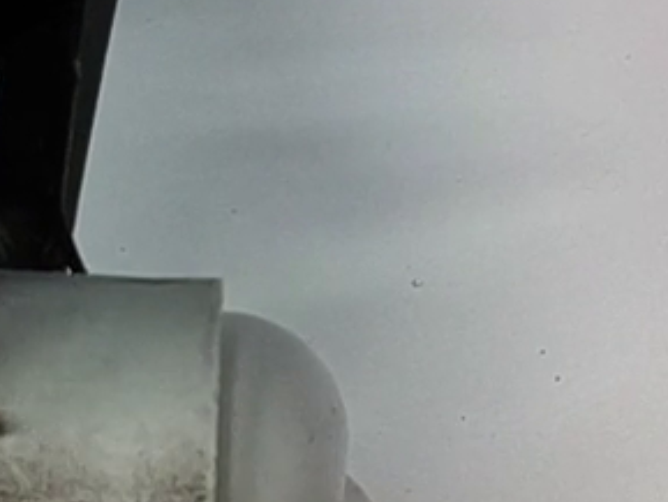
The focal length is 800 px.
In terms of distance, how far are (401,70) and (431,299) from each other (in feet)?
0.41

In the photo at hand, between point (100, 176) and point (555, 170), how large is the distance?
0.24m

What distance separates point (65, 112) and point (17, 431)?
4.3 cm

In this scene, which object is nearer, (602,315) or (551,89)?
(602,315)

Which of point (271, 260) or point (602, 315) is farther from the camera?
point (602, 315)

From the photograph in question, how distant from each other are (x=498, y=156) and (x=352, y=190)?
8.7cm

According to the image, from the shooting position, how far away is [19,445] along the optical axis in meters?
0.06

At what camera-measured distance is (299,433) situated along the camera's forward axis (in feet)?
0.24

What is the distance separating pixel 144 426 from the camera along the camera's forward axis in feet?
0.21

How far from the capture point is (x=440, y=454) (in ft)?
1.12

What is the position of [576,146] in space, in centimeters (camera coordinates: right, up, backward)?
(13.6, 5.5, -42.9)

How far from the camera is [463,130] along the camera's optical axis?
0.41 metres

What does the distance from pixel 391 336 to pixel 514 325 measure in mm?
64

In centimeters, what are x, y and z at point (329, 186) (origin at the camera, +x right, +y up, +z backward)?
(-0.2, 3.0, -37.2)

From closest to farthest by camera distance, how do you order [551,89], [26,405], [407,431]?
[26,405], [407,431], [551,89]

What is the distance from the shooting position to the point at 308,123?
1.247 feet

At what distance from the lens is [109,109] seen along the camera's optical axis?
0.35 m

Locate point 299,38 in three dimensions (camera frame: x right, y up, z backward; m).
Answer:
(-0.017, 0.109, -0.398)

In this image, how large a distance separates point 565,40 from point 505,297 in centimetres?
17.5

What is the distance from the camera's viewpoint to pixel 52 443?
0.06 m

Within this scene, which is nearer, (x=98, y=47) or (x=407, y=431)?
(x=98, y=47)

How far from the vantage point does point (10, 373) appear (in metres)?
0.07

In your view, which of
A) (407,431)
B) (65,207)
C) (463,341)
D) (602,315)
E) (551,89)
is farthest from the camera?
(551,89)
